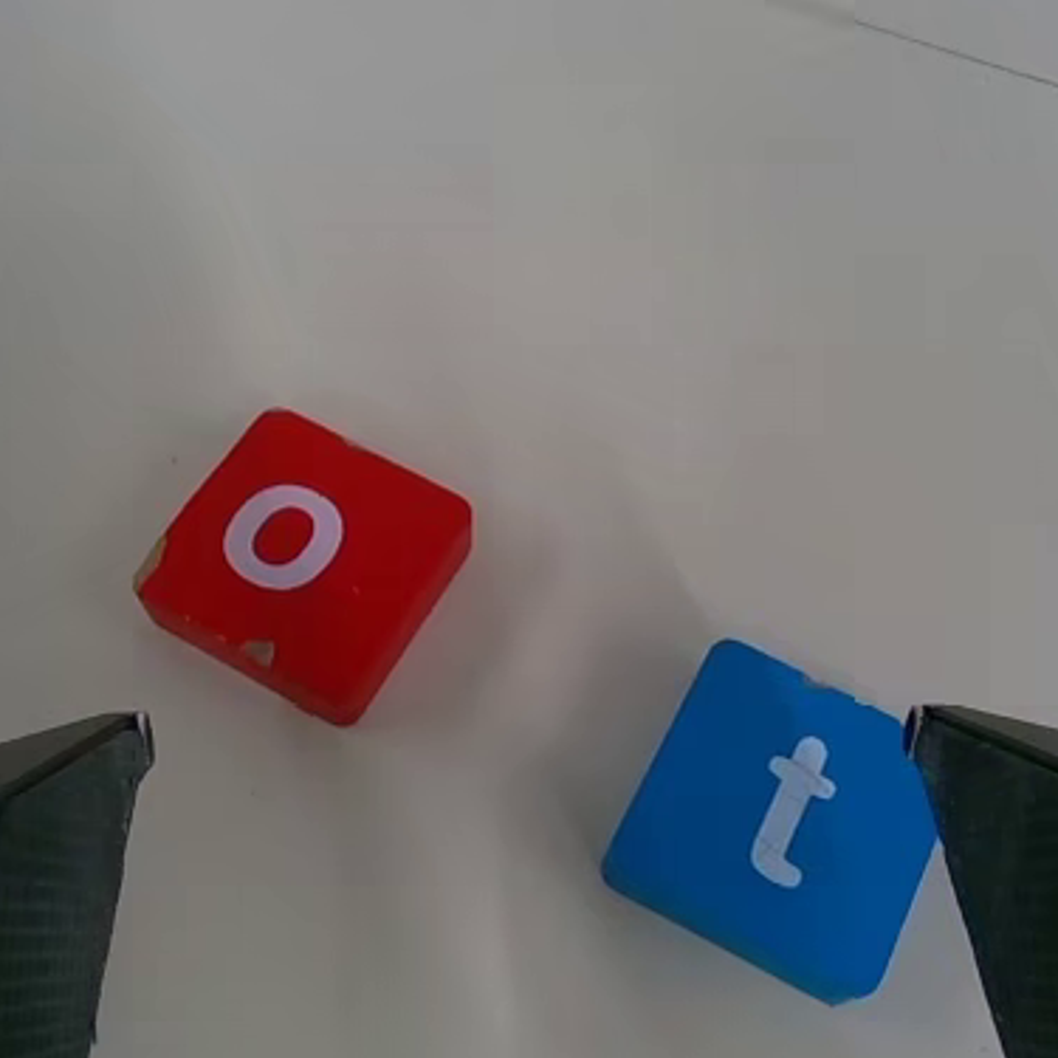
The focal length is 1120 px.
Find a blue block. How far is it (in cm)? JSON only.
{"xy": [780, 822], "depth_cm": 12.7}
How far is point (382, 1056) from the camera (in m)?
0.13
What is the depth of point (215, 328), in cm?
17.5
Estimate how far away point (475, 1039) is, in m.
0.13
